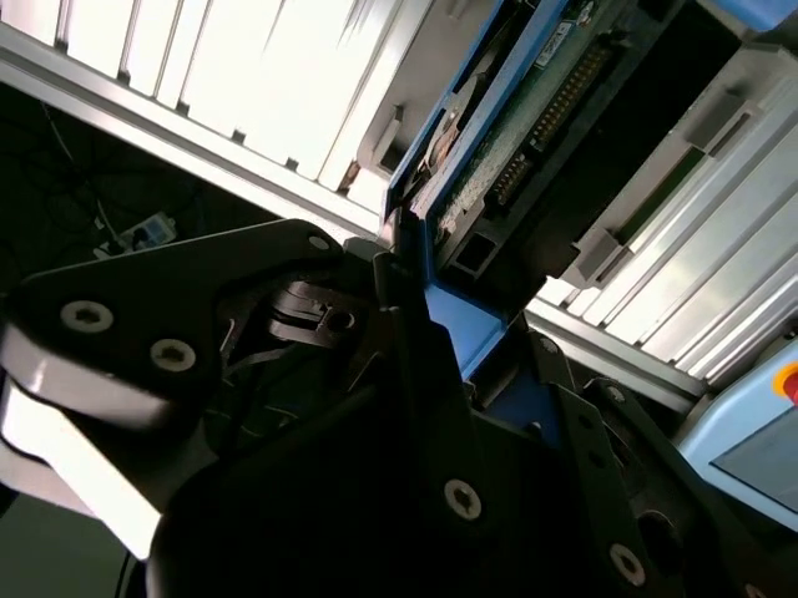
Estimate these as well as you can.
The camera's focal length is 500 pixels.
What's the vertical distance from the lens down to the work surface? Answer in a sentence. It's 344 mm up.
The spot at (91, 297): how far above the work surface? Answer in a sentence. Its height is 283 mm.
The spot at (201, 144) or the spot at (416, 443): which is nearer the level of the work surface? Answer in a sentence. It's the spot at (201, 144).
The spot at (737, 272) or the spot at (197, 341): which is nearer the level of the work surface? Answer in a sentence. The spot at (737, 272) is lower.
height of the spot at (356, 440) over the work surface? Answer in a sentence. Its height is 289 mm.
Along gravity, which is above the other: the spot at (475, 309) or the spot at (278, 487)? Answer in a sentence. It's the spot at (278, 487).
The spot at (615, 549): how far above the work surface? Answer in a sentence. Its height is 301 mm.
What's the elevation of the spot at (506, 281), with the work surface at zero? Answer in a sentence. It's 233 mm up.
